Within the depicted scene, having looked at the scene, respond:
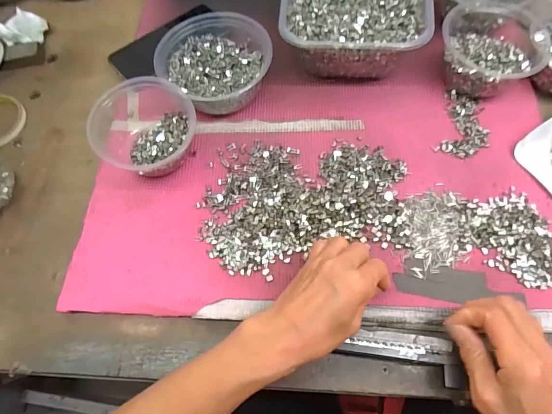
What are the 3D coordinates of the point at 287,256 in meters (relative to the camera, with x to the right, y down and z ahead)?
(0.012, 0.051, 0.395)

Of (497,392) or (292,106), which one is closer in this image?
(497,392)

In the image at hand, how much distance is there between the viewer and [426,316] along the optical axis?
14.20 inches

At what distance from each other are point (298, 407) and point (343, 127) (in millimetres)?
399

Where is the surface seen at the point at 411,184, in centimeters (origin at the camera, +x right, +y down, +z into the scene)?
(15.1, -2.5, 42.2)

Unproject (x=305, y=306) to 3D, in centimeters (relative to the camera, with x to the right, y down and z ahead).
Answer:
(2.3, 7.9, 30.1)

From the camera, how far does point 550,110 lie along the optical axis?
0.464 metres

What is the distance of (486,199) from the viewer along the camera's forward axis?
407mm

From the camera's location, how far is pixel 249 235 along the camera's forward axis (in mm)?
401

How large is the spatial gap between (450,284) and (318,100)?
268 mm

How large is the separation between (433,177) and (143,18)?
0.472m

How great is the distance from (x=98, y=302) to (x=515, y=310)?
1.257ft

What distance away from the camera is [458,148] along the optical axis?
436 mm

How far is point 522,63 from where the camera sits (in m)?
0.432

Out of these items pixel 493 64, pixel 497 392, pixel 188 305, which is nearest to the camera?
pixel 497 392

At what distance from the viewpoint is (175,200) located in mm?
435

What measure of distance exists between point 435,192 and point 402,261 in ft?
0.294

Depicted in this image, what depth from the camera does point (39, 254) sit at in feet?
1.413

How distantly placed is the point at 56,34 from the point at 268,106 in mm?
362

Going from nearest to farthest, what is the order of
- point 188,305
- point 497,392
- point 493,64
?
1. point 497,392
2. point 188,305
3. point 493,64

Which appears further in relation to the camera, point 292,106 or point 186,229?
point 292,106

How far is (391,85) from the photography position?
0.482m

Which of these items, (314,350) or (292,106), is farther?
(292,106)
